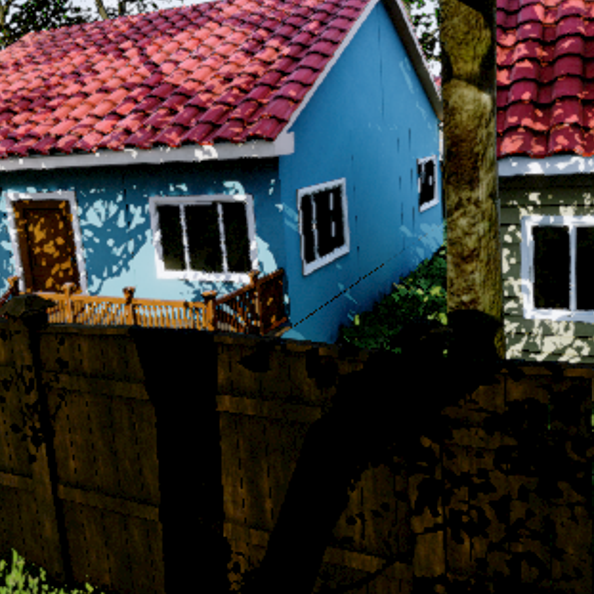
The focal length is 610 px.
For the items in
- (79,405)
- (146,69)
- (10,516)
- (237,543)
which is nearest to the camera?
(237,543)

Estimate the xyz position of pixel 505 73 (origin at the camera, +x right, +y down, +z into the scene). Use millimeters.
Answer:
(2902, -3126, 8004)

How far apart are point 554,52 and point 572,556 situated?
6.66m

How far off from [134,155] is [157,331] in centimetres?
556

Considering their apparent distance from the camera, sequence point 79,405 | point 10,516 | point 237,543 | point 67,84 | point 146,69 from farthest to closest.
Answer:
point 67,84, point 146,69, point 10,516, point 79,405, point 237,543

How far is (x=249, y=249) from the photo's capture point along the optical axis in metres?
9.73

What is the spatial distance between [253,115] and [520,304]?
15.4 feet

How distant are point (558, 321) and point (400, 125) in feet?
25.2

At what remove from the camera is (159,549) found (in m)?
5.32

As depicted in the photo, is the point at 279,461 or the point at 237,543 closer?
the point at 279,461

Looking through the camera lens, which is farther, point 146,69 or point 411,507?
point 146,69

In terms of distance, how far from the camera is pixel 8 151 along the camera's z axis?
1050 cm

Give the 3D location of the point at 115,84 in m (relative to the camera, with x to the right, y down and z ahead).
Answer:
(-3.46, -4.13, 11.59)

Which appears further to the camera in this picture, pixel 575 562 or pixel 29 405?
pixel 29 405

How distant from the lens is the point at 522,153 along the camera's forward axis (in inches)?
289

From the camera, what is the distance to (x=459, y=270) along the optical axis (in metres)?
4.95

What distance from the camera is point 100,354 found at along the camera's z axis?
505 cm

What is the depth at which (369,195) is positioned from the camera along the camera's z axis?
1255 cm

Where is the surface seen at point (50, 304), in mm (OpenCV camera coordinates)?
(-2053, 24, 5339)

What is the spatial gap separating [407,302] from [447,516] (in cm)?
951

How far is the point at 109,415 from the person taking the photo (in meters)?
5.18

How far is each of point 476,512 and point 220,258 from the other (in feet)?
22.4

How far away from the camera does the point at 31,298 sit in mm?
5263
